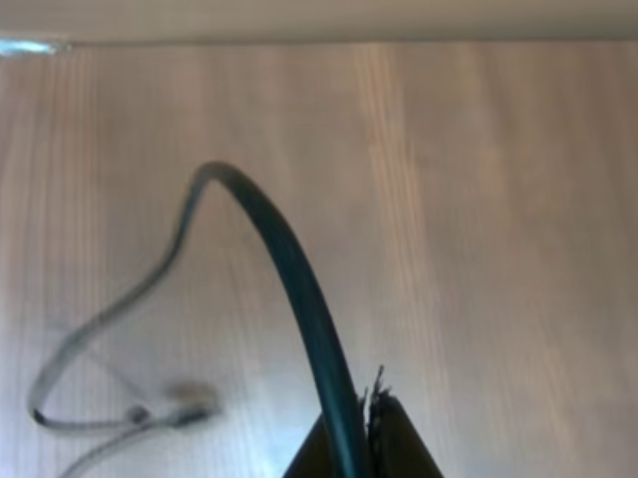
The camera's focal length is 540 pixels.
(1) Give me the depth of the point at [260, 432]. Measure in inches. Reply in plain English.
Solution: That's 18.3in.
(2) closer to camera: the point at [520, 164] or the point at [84, 378]? Reply in plain English.
Solution: The point at [84, 378] is closer.
(3) For this image, is the point at [265, 34] less than 30in away from the camera?
Solution: yes
(4) Is the point at [55, 298] less than 10in away from where the picture was taken?
Solution: no
(5) From the viewpoint of this shot, is the point at [510, 452] under 40in away?
Solution: yes
